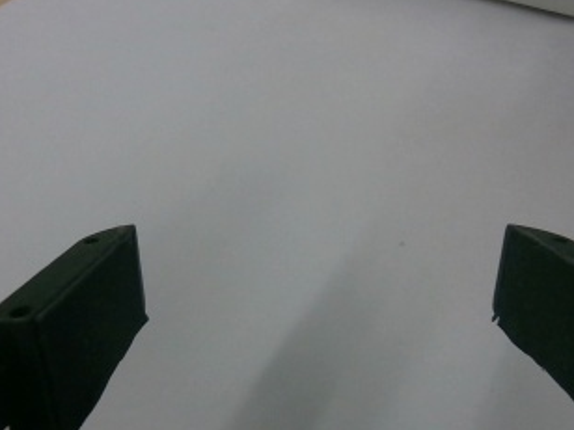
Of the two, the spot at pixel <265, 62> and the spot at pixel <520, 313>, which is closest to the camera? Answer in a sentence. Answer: Between the spot at pixel <265, 62> and the spot at pixel <520, 313>, the lens is nearest to the spot at pixel <520, 313>.
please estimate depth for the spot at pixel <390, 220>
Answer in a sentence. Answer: The estimated depth of the spot at pixel <390, 220> from the camera is 19.2 centimeters.
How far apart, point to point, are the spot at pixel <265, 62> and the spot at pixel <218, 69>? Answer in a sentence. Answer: The direct distance between the spot at pixel <265, 62> and the spot at pixel <218, 69> works out to 3.1 centimeters.
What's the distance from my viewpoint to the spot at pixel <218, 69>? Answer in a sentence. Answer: The spot at pixel <218, 69> appears at a camera distance of 26.4 centimeters.
